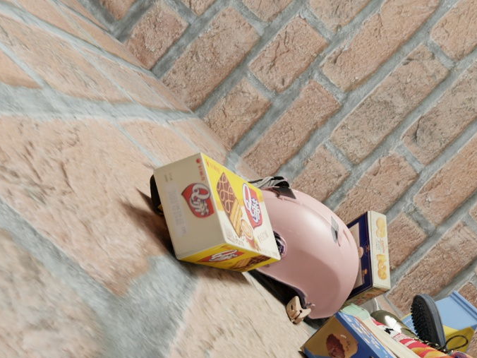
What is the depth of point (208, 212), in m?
0.78
